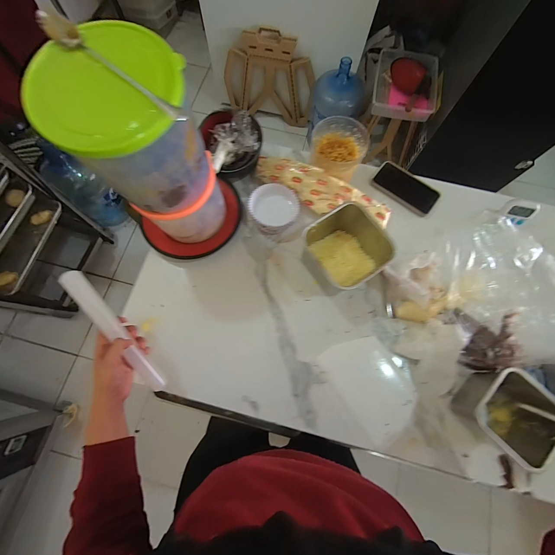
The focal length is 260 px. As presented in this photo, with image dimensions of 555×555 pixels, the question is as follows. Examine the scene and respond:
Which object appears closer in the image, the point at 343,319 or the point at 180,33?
the point at 343,319

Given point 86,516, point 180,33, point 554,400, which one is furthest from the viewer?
point 180,33

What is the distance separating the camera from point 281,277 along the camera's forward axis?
21.23 inches

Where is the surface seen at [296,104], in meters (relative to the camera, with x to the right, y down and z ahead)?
(0.115, -1.055, 1.569)

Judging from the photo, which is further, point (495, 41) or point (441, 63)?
point (441, 63)

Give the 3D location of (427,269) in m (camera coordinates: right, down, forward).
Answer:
(0.309, -0.017, 0.528)

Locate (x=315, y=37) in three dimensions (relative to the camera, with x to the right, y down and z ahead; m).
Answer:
(0.195, -1.223, 1.308)

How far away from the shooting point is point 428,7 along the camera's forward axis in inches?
53.85

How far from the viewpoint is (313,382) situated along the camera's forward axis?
48.7cm

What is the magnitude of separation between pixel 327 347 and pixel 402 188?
40.7cm

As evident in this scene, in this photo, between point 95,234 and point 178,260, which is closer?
point 178,260

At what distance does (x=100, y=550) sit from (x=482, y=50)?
1.733 meters

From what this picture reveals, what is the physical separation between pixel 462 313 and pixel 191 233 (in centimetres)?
54.6

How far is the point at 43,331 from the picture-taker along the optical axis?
140.1 centimetres

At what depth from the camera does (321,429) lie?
45.6 centimetres

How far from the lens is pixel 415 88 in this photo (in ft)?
4.170

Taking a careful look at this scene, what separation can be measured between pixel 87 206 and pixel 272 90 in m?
1.241

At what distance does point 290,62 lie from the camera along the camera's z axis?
1.346 meters

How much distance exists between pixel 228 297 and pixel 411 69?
146.3 centimetres

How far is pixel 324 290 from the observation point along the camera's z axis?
53.2 centimetres

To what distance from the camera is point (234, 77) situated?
4.918 feet

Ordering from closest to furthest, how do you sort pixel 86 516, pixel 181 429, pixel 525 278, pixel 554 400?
pixel 86 516
pixel 554 400
pixel 525 278
pixel 181 429

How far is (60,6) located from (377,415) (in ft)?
8.583
